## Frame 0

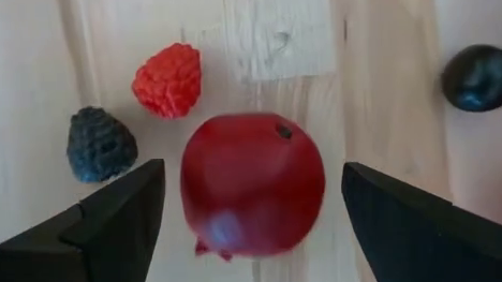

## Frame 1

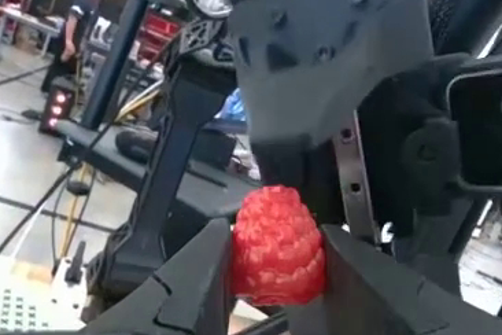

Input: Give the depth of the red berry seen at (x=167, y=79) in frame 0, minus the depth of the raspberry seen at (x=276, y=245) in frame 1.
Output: 2.4 centimetres
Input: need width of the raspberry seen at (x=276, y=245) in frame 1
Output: ~1.9 centimetres
